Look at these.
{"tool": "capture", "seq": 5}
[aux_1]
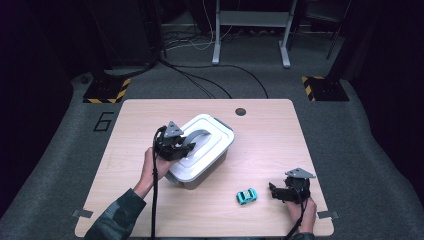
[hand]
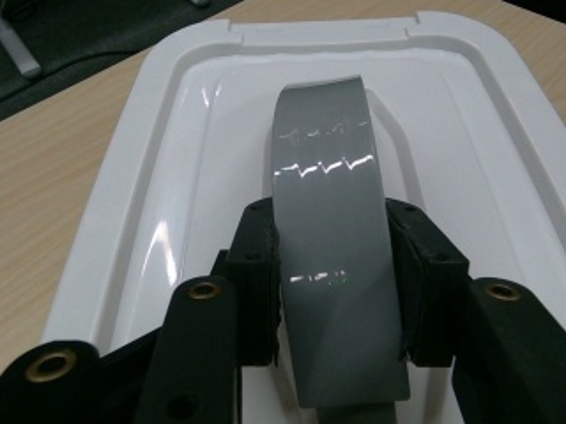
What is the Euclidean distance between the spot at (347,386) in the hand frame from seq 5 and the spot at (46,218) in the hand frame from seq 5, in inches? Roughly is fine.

Around 11 inches.

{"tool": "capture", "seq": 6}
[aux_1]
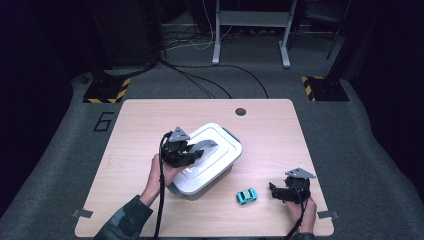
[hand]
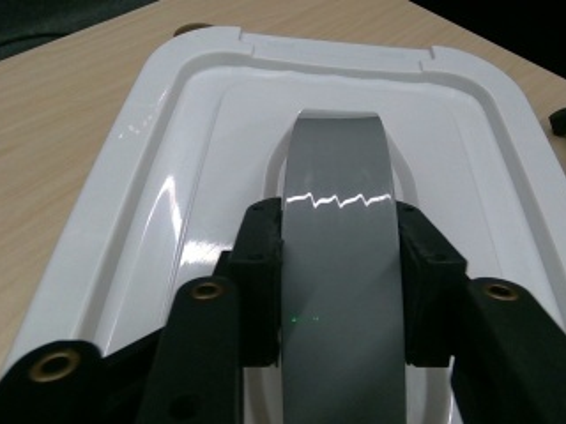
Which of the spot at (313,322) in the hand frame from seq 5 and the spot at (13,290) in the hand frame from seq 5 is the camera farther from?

The spot at (13,290) in the hand frame from seq 5.

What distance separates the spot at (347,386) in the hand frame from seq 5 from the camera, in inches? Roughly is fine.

Around 4 inches.

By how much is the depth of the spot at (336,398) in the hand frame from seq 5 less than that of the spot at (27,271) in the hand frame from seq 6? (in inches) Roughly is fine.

6 inches.

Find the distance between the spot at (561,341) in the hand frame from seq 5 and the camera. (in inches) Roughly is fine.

Around 2 inches.

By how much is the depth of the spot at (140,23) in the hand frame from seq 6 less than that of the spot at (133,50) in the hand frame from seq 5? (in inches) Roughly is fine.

45 inches.

